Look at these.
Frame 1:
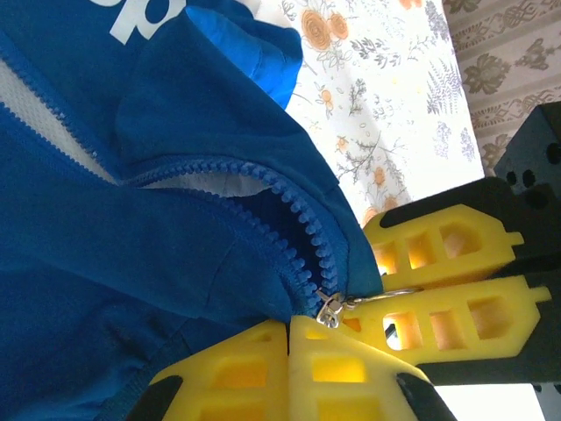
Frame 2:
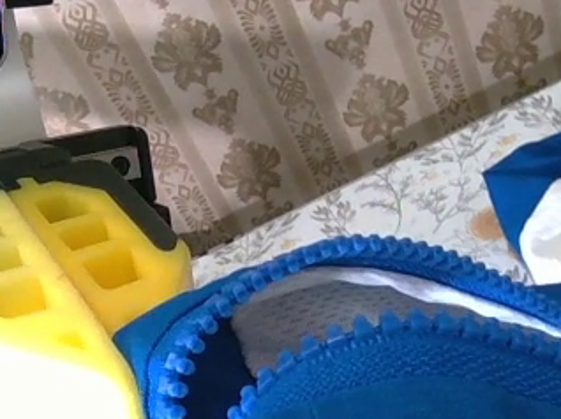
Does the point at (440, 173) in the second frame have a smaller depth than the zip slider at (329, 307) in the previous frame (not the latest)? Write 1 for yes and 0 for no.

0

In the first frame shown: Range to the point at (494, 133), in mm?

596

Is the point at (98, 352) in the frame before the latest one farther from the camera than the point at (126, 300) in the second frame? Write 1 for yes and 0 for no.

1

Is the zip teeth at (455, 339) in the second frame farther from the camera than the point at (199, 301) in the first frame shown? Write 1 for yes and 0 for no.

0

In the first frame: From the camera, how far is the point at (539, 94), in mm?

534

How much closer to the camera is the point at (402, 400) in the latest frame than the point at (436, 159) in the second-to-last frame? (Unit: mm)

394

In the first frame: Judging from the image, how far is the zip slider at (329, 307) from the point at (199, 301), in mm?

45

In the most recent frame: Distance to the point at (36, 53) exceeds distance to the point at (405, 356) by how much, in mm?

548

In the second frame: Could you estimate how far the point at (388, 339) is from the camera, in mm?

80

